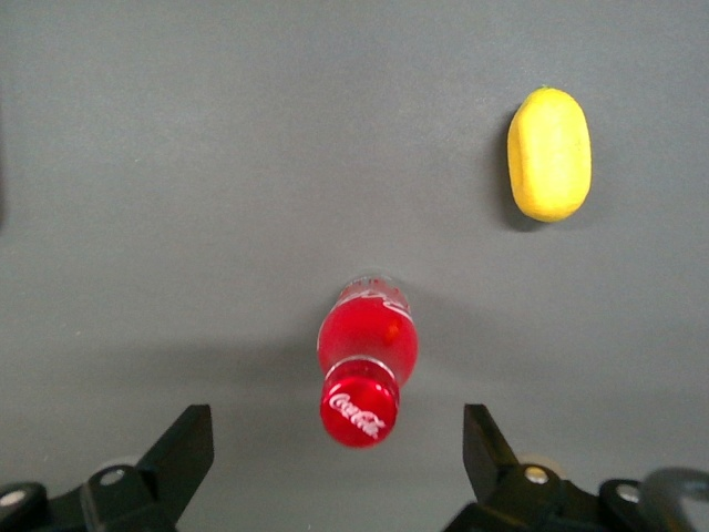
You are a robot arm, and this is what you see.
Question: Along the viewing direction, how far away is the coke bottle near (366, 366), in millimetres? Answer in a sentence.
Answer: The coke bottle near (366, 366) has a depth from the camera of 171 mm.

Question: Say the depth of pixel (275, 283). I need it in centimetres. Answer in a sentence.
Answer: Pixel (275, 283) appears at a camera distance of 32.8 cm.

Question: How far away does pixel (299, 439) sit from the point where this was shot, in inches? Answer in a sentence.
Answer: Relative to the camera, pixel (299, 439) sits at a depth of 13.4 in.

